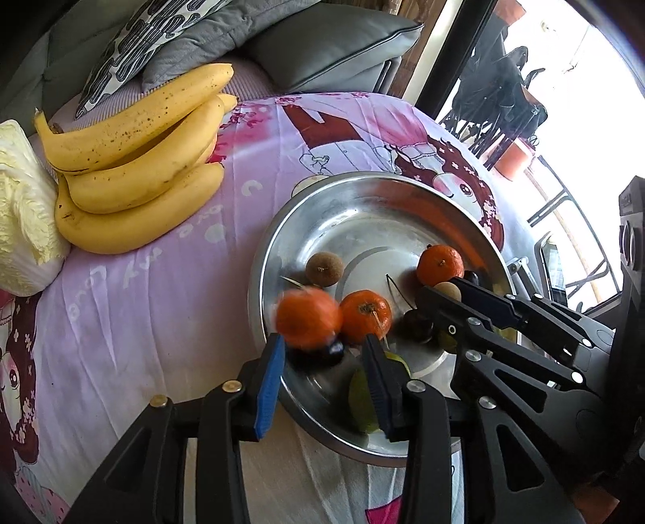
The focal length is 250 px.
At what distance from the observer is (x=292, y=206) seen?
17.3cm

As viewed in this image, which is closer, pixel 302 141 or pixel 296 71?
pixel 302 141

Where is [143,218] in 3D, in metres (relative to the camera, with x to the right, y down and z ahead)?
(-0.146, -0.048, 0.160)

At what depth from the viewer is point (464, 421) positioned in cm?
6.2

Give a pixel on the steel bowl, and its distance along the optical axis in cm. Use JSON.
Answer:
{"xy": [265, 258], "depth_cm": 15.3}

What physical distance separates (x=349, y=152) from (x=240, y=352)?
0.799ft

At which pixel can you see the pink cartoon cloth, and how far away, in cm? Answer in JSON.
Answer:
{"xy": [161, 290], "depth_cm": 16.1}

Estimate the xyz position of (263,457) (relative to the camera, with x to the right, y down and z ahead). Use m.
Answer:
(-0.038, 0.117, 0.127)

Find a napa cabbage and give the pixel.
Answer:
(20, 210)

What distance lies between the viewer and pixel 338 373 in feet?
0.53

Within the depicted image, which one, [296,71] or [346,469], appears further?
[296,71]

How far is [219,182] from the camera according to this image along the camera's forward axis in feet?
0.68

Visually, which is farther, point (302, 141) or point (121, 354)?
point (302, 141)

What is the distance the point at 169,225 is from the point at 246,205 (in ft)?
0.23

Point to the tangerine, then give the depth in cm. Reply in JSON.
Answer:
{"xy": [308, 318], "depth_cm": 12.8}

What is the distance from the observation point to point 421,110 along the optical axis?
0.70 metres

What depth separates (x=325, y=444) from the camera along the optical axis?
0.375ft

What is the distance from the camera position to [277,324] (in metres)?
0.13

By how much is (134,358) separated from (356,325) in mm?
162

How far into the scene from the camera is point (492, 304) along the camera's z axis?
129 millimetres

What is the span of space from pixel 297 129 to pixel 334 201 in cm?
14.6
